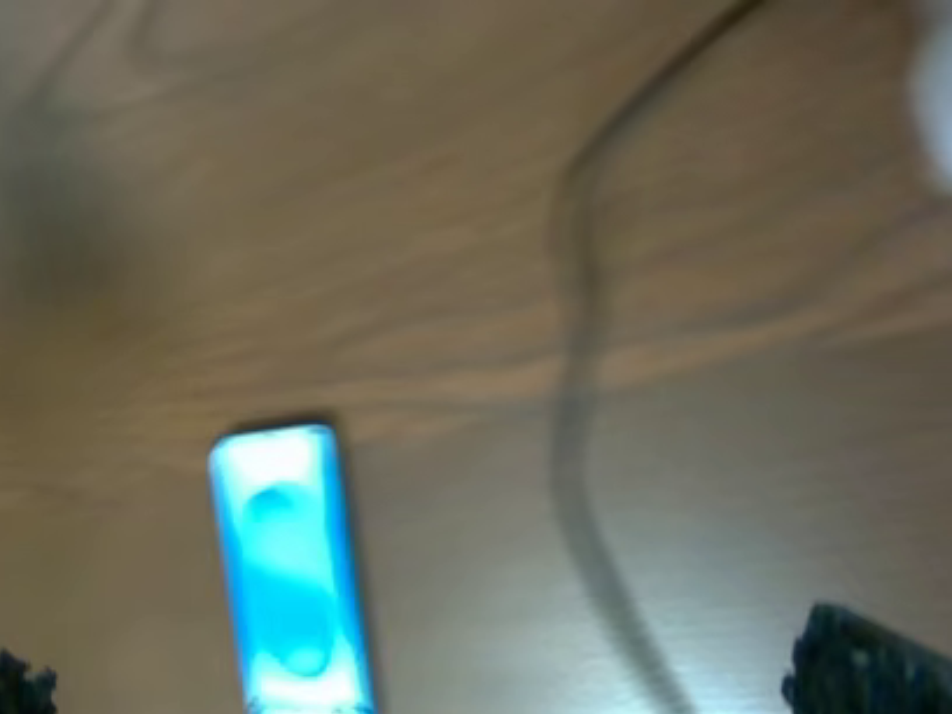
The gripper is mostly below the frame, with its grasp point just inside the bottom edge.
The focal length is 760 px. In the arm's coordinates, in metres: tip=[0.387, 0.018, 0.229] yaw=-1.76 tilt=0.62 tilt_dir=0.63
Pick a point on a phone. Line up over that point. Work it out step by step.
Phone: at (276, 465)
Going straight down, the gripper lands at: (666, 492)
Offset right in the image: about -0.189 m
Offset up in the image: about 0.004 m
Image right, in the arm's axes = (cos(yaw), sin(yaw)) = (cos(-1.76), sin(-1.76)) = (-0.188, -0.982)
Image up, in the arm's axes = (-sin(yaw), cos(yaw)) = (0.982, -0.188)
Move = offset right * image right + offset up * image up = -0.189 * (-0.188, -0.982) + 0.004 * (0.982, -0.188) = (0.039, 0.185) m
Target = tip + move = (0.387, 0.018) + (0.039, 0.185) = (0.426, 0.203) m
Distance to move = sqrt(0.039^2 + 0.185^2) = 0.189 m
Lined up before moving (within 0.02 m)? 0.189 >= 0.02, so no
